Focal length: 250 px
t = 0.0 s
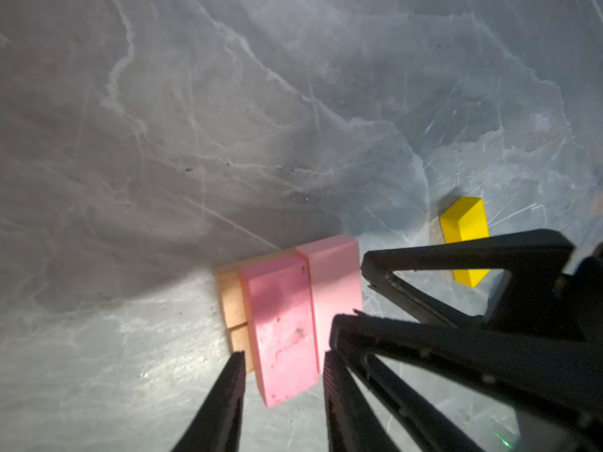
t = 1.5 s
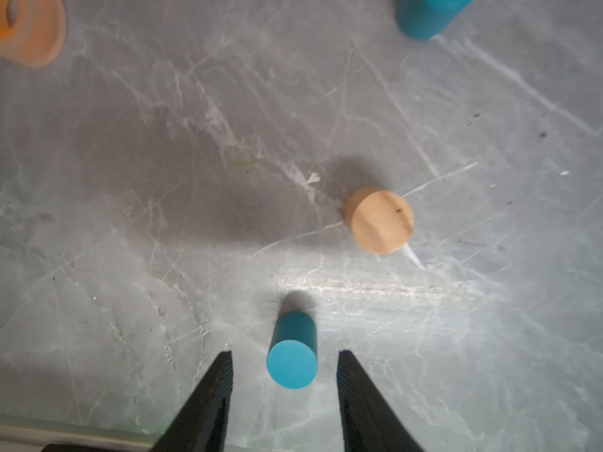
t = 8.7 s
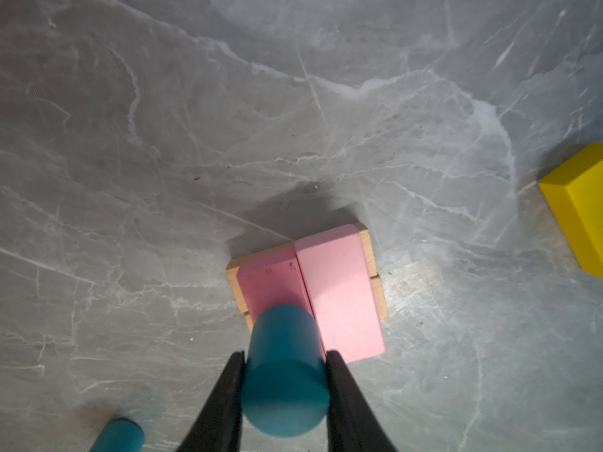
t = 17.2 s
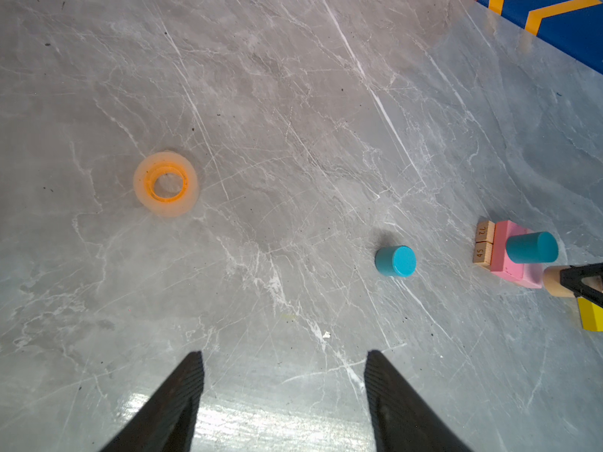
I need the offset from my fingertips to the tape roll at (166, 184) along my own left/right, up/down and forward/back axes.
4.2 in to the left, 0.4 in up, 6.5 in forward

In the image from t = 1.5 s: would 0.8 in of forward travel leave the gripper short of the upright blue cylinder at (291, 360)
Yep

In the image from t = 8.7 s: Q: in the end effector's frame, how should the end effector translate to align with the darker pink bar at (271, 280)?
0.2 in to the left, 0.5 in up

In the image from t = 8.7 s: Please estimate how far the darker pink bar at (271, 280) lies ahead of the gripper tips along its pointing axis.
1.2 in

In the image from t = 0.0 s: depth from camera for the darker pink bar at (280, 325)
4.5 in

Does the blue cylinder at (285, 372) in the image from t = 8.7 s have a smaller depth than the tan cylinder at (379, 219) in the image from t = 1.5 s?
Yep

